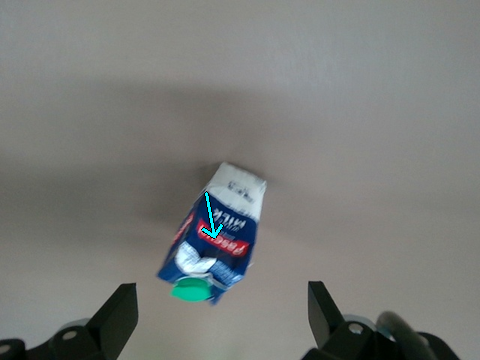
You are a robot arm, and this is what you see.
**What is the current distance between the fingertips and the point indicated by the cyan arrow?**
The fingertips are 12.1 cm from the point indicated by the cyan arrow.

